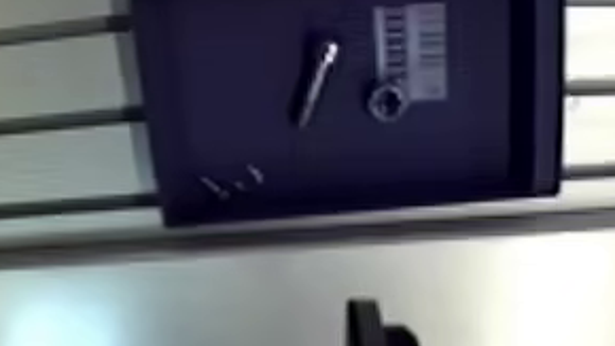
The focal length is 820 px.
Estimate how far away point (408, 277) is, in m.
0.456
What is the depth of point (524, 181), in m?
0.419
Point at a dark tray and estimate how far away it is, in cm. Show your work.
Pixel: (232, 28)
Endpoints: (145, 102), (560, 69)
Span in pixels = √((560 − 145)² + (102 − 69)²) = 416 px
Real span ≈ 20.7 cm
Distance = focal length × real span ÷ span in pixels = 820 × 20.7 ÷ 416 = 40.8 cm
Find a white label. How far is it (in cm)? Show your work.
Pixel: (410, 28)
Endpoints: (410, 5), (410, 100)
Span in pixels = 100 − 5 = 95 px
Real span ≈ 5.0 cm
Distance = focal length × real span ÷ span in pixels = 820 × 5.0 ÷ 95 = 43.2 cm
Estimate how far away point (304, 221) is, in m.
0.453
